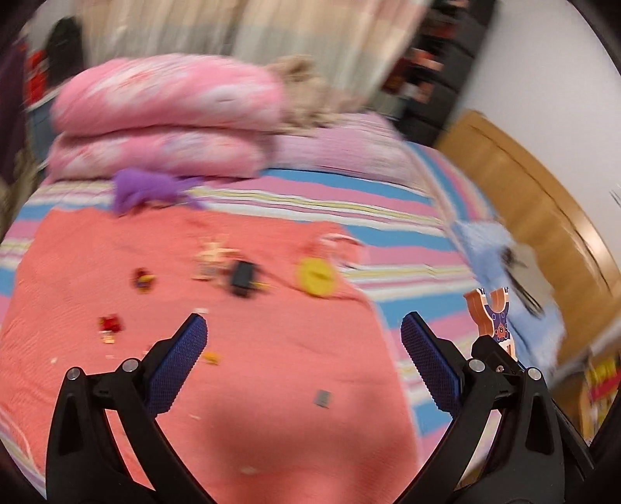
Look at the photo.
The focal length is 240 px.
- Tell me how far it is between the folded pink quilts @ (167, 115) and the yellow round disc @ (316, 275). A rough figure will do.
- 50 cm
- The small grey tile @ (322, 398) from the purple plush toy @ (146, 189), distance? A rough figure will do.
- 53 cm
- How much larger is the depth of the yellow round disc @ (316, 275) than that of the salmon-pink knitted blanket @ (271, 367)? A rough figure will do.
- 12 cm
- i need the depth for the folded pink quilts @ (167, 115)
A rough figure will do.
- 43 cm
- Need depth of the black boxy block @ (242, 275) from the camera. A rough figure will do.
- 38 cm
